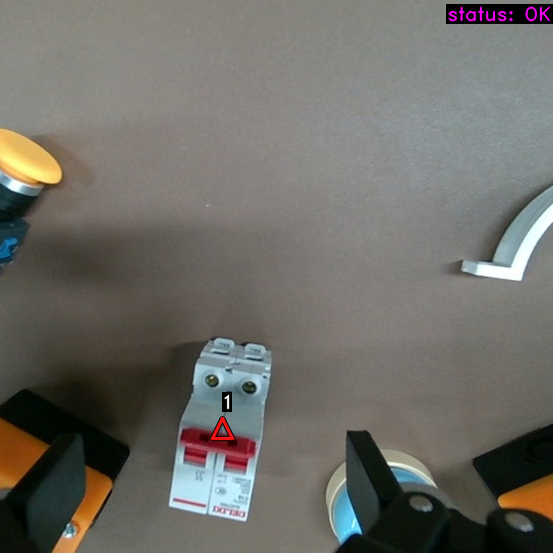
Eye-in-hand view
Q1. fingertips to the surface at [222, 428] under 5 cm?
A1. yes

